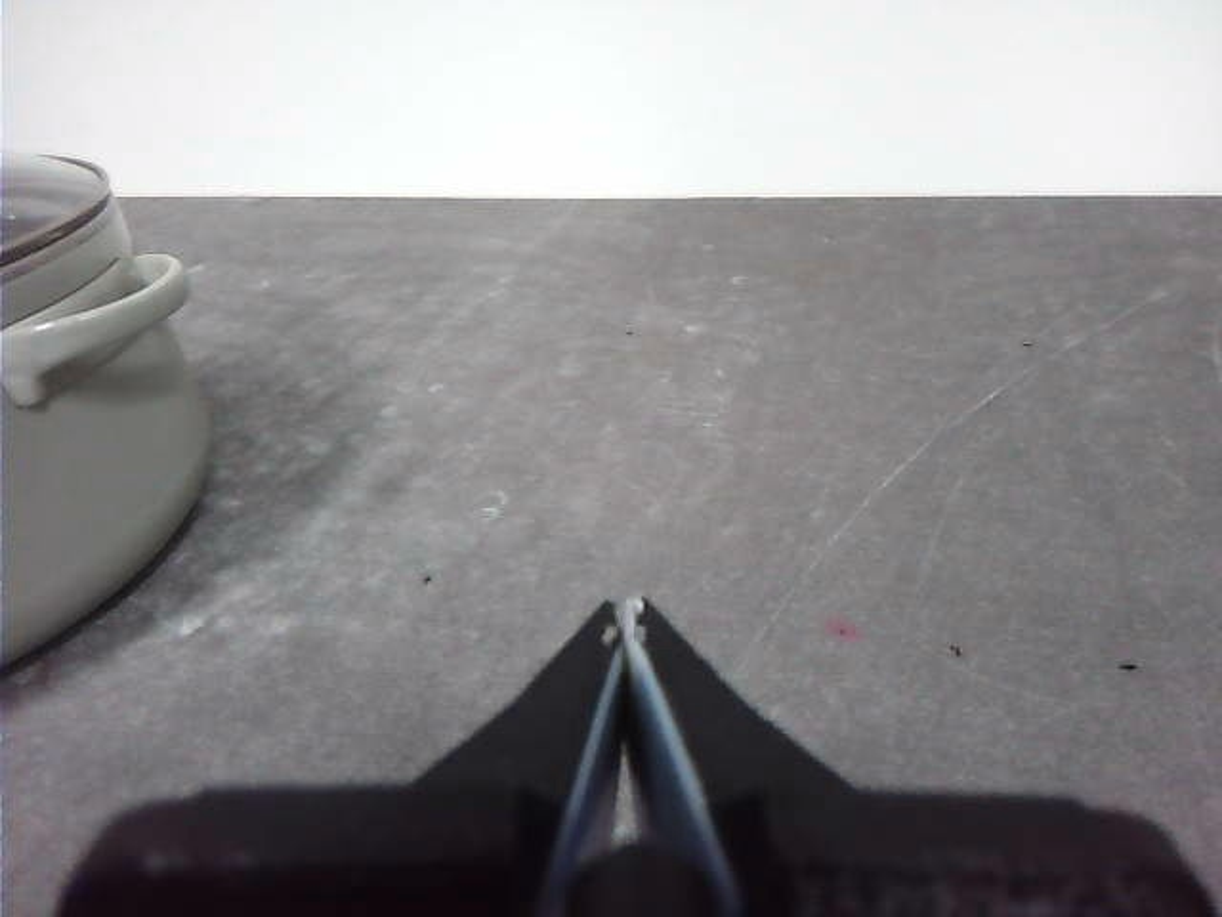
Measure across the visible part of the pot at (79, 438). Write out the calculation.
True size ≈ 16.6 cm
Opposite edges: (105, 174), (105, 604)
Size in pixels = 604 - 174 = 430 px
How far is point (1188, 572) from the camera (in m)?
0.31
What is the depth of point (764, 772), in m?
0.08
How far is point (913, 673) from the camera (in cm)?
28.1
